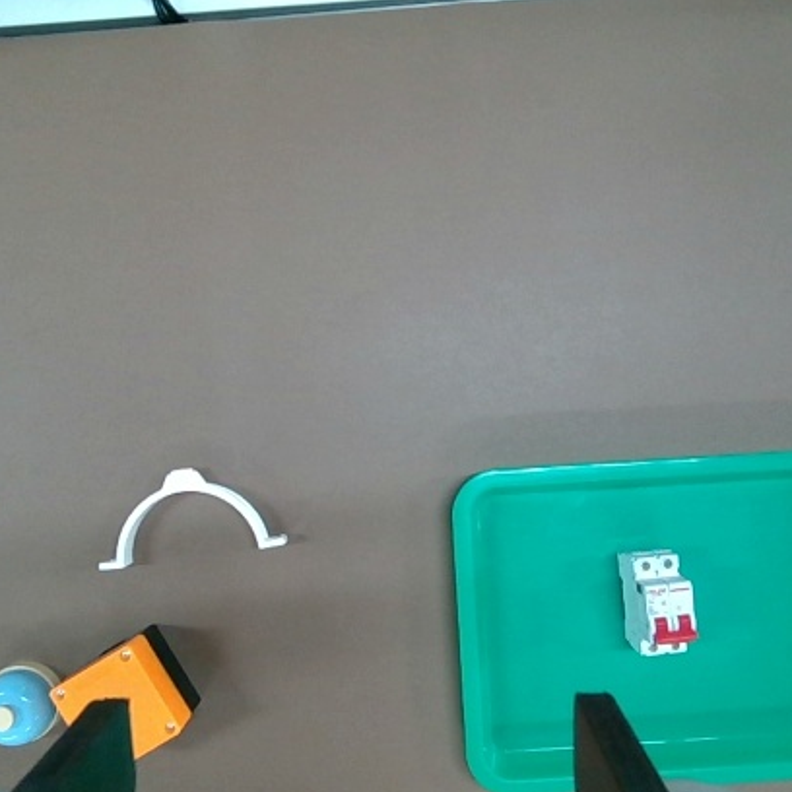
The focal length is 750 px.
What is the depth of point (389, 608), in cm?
62.2
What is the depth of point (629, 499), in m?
0.622
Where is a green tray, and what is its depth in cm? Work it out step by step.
Pixel: (515, 744)
Opposite edges: (656, 461), (676, 779)
Apparent span = √((676 - 656)² + (779 - 461)²) = 319 px
Physical span ≈ 25.8 cm
Distance = focal length × physical span / apparent span = 750 × 25.8 / 319 = 60.7 cm
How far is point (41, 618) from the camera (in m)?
0.619
